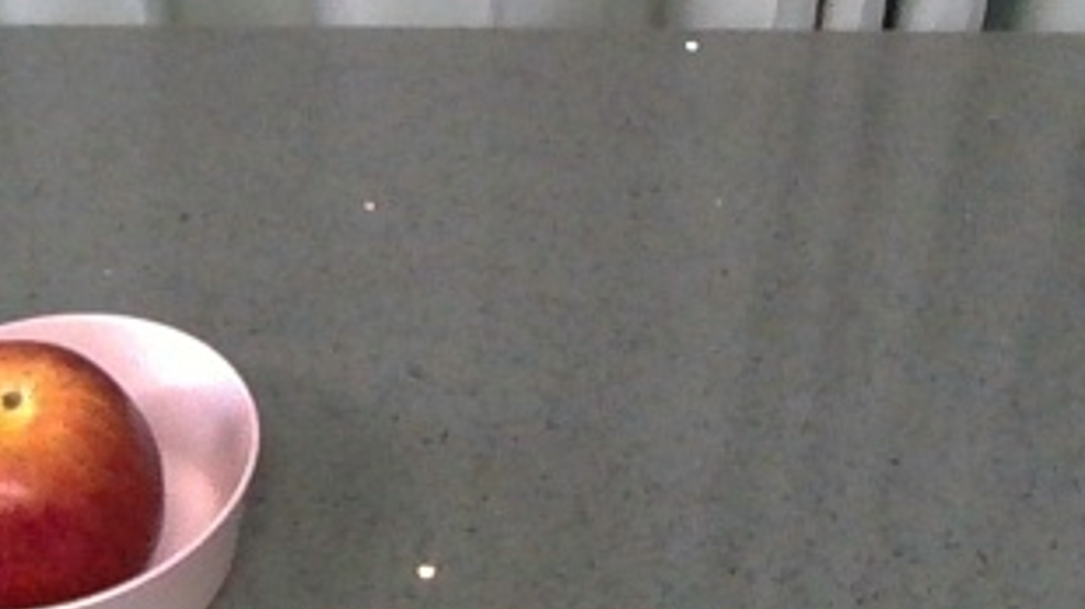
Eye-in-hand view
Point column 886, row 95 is 0 centimetres above the table.
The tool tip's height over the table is 23 centimetres.
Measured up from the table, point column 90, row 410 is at 7 centimetres.
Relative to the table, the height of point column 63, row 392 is 7 centimetres.
